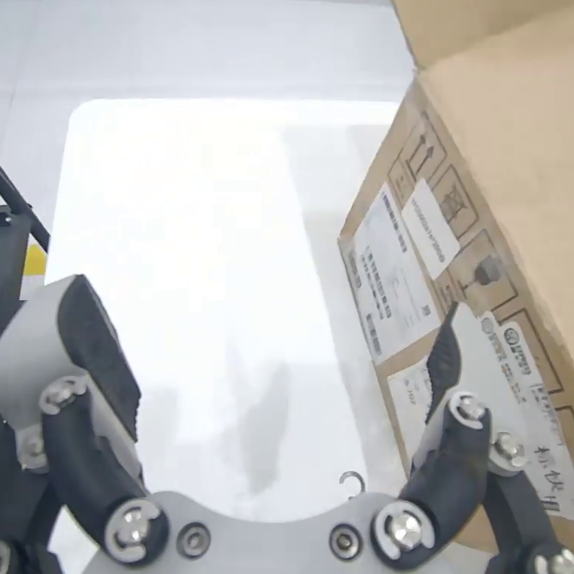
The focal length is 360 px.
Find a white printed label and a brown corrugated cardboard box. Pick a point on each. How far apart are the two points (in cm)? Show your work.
White printed label: at (550, 469), depth ~ 14.1 cm
Brown corrugated cardboard box: at (560, 156), depth ~ 16.9 cm
Offset across the image ~ 14.2 cm
Depth offset = 16.9 - 14.1 = 2.8 cm
Straight-line distance = sqrt(offset across the image**2 + depth offset**2) = sqrt(14.2**2 + 2.8**2) = 14.5 cm
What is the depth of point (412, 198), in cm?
22.1
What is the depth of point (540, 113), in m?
0.181
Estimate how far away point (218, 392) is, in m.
0.259
